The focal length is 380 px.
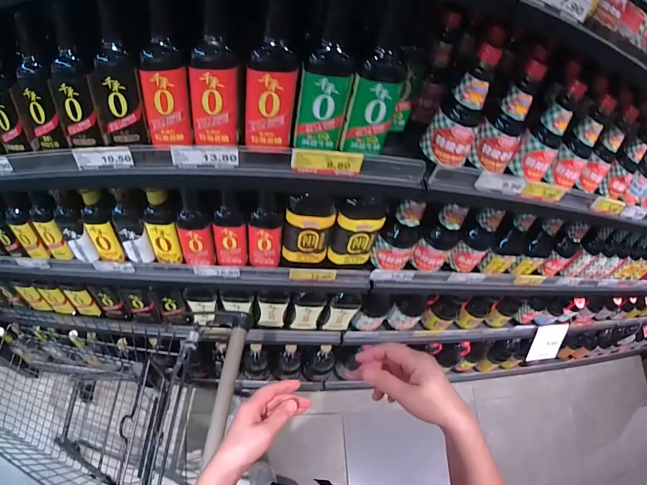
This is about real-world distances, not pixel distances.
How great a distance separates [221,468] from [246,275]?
40.2 centimetres

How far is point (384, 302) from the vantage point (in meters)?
0.94

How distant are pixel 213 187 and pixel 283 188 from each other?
0.363 ft

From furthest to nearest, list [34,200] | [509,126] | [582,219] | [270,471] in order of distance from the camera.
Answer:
[270,471]
[582,219]
[34,200]
[509,126]

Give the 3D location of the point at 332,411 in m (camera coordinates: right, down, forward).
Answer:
(0.032, 0.636, 1.339)

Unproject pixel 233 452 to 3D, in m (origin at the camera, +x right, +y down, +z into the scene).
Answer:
(-0.107, 0.246, 0.392)

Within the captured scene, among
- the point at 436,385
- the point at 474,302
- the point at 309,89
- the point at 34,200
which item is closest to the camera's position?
the point at 436,385

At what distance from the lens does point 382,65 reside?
415 mm

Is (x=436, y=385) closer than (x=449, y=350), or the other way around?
(x=436, y=385)

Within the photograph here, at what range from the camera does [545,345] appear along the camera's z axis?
45.21 inches

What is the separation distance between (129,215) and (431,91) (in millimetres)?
537

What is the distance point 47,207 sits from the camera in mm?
560

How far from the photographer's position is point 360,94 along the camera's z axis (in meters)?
0.43

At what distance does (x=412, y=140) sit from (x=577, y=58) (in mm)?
369

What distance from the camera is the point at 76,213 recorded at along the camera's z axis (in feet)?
1.89

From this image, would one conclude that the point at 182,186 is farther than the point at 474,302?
No

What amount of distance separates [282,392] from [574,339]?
4.655 ft

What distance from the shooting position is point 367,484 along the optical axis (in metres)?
1.16

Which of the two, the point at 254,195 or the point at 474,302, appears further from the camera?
the point at 474,302

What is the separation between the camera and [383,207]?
0.64 meters

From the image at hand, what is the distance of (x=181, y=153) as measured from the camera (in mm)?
462

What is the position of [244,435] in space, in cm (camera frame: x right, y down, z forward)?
(-9.5, 22.8, 40.6)

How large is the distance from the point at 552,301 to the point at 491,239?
538 mm
